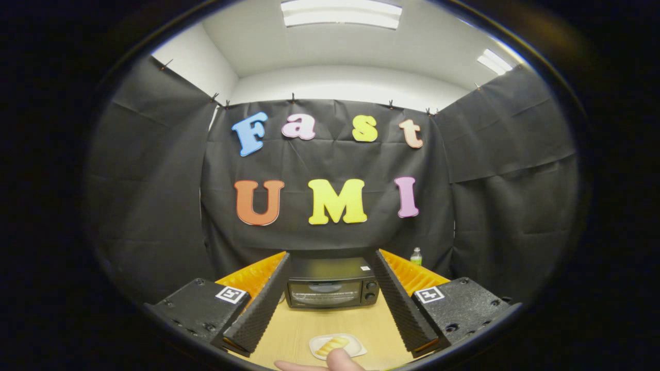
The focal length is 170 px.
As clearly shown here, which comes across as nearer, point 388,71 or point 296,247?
point 296,247

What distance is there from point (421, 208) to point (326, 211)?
64.4 cm

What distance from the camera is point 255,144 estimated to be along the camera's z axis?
3.133 ft

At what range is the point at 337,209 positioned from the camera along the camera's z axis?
953mm

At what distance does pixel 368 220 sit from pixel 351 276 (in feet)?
1.661

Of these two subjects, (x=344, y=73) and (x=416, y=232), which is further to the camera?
(x=344, y=73)

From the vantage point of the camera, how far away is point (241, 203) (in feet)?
2.807

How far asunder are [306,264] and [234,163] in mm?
800

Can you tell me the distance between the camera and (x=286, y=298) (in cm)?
43.4

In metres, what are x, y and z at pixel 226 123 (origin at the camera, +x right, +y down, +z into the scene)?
(-0.790, -0.536, 0.921)

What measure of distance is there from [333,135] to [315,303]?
108.1cm

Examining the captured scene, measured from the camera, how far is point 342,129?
1083 millimetres

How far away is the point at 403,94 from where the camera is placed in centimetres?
146.0

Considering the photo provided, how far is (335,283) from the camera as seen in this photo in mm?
460

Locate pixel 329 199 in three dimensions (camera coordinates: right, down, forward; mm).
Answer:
(-29, 74, 964)

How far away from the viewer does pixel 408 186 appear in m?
1.022

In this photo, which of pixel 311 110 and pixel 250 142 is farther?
pixel 311 110
